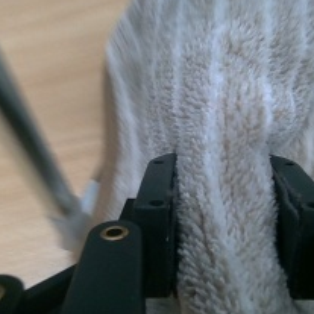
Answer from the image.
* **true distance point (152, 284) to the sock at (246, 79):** 6.4 centimeters.
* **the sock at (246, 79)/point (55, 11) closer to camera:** The sock at (246, 79).
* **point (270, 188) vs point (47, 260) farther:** Point (47, 260).
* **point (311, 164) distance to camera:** 10.6 centimeters.
